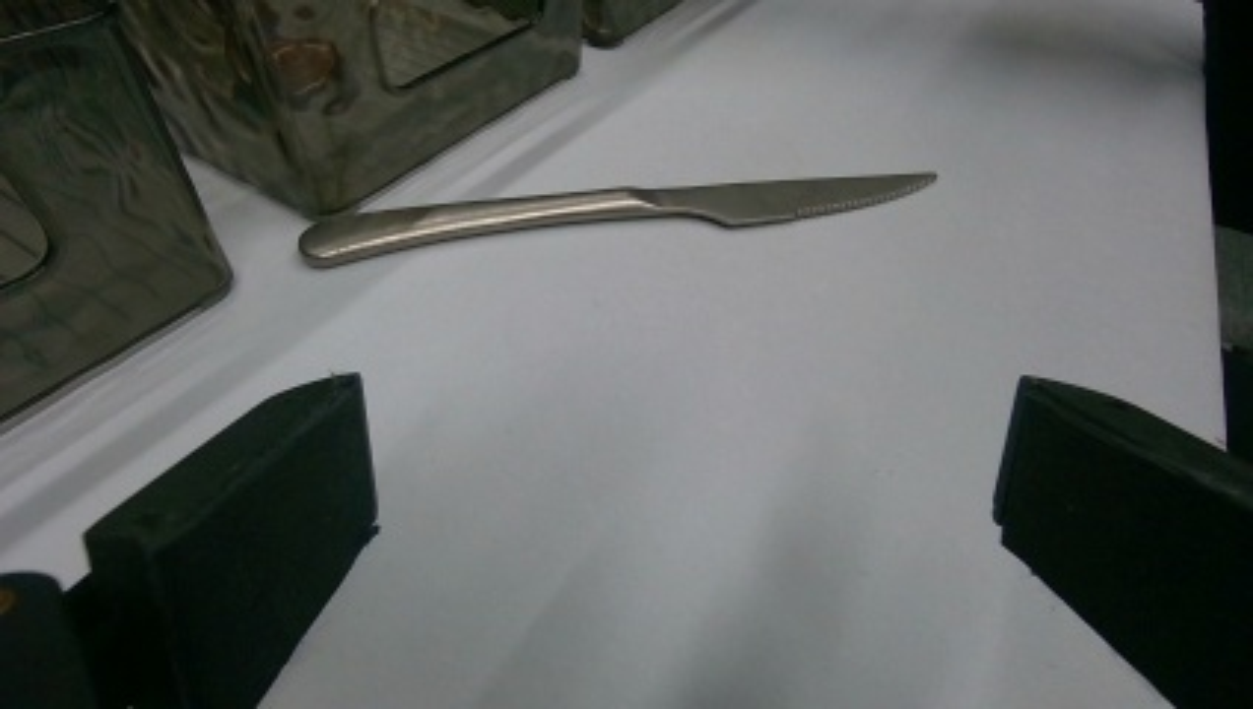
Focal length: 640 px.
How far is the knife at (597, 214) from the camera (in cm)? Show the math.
True span ≈ 22.9 cm
Edge pixels: (299, 243), (931, 183)
Span in the image = √((931 - 299)² + (243 - 183)²) = 635 px
Distance = focal length · true span / span in the image = 640 · 22.9 / 635 = 23.1 cm
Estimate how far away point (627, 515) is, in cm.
14.9
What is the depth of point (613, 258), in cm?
20.9
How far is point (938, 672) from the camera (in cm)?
13.0
